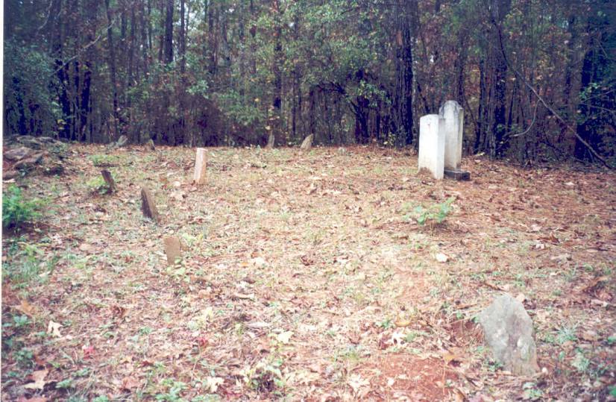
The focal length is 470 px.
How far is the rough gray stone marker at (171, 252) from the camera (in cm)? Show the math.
Edges: (171, 236), (174, 264)
True size across the view ≈ 29.7 cm
Size in pixels = sqrt((174 - 171)^2 + (264 - 236)^2) = 28 px
Depth = focal length * true size / size in pixels = 470 * 29.7 / 28 = 498.5 cm
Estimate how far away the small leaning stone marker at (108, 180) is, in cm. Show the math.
Edges: (104, 168), (112, 193)
True size across the view ≈ 37.4 cm
Size in pixels = sqrt((112 - 104)^2 + (193 - 168)^2) = 26 px
Depth = focal length * true size / size in pixels = 470 * 37.4 / 26 = 676.1 cm
